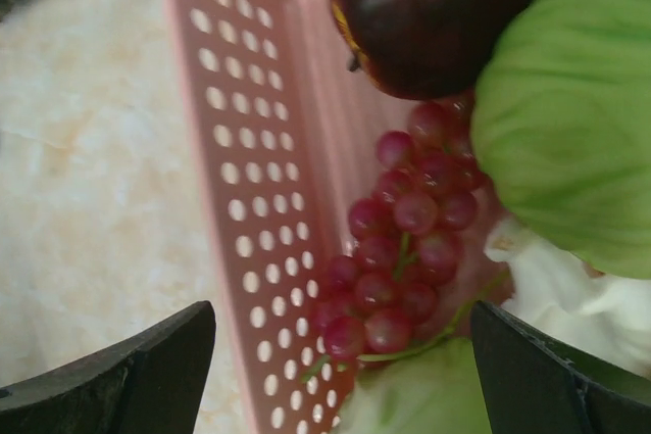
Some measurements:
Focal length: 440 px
- With the picture turned half a revolution, where would the gripper lie relative to the cabbage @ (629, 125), left or right?
- Right.
- With col = 1 - int(2 * x / width), which index would the cabbage get, column 0 or column 1?
- Column 0.
